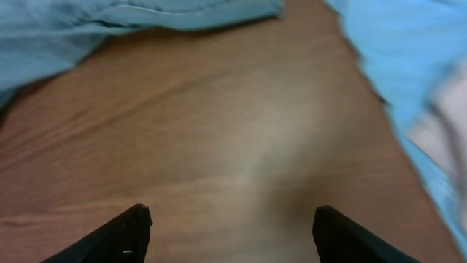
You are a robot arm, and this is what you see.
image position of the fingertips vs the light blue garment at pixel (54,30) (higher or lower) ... lower
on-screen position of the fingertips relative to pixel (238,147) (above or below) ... below
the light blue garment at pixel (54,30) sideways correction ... left by 22.8 cm
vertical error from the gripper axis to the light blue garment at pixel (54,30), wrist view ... up by 6.3 cm
